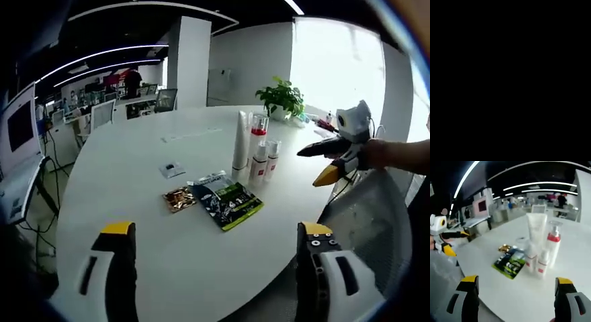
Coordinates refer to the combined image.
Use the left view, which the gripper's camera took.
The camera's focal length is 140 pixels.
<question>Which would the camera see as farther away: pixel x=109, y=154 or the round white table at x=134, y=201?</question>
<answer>pixel x=109, y=154</answer>
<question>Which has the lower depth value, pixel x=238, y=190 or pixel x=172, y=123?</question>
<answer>pixel x=238, y=190</answer>
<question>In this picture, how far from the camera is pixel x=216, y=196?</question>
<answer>31.4 centimeters</answer>
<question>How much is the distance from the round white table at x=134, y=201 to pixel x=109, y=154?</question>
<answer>32.4 centimeters</answer>
